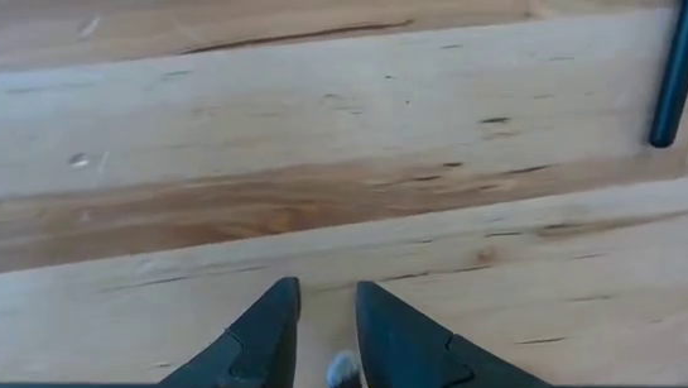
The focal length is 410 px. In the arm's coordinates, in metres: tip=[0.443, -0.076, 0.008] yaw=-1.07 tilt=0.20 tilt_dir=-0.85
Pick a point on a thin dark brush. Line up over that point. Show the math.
Thin dark brush: pixel (344, 377)
Where the gripper would land: (330, 298)
Gap right in the picture ~ 0.003 m
Gap up in the picture ~ -0.023 m
Picture right, in the arm's axes = (cos(yaw), sin(yaw)) = (cos(-1.07), sin(-1.07)) = (0.480, -0.877)
Picture up, in the arm's axes = (-sin(yaw), cos(yaw)) = (0.877, 0.480)
Move = gap right * picture right + gap up * picture up = 0.003 * (0.480, -0.877) + (-0.023) * (0.877, 0.480) = (-0.019, -0.014) m
New position = tip + move = (0.443, -0.076) + (-0.019, -0.014) = (0.424, -0.090) m
Length of the move = sqrt((-0.019)**2 + (-0.014)**2) = 0.024 m
Lined up to begin with (within 0.02 m)? 0.024 >= 0.02, so no
